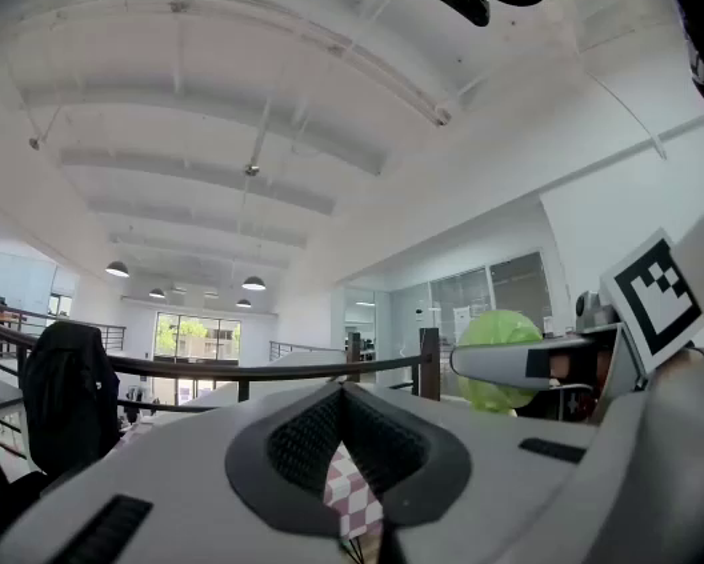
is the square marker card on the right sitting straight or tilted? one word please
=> tilted
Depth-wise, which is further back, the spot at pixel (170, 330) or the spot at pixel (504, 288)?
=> spot at pixel (170, 330)
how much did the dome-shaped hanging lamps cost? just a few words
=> can't tell from a photo
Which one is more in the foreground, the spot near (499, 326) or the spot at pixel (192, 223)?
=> spot near (499, 326)
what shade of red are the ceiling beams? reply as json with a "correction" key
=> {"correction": "the ceiling beams aren't red, they're white"}
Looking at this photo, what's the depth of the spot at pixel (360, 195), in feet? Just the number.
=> 11
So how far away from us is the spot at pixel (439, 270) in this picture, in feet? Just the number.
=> 12
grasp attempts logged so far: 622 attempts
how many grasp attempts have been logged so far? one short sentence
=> 622 attempts have been logged so far.
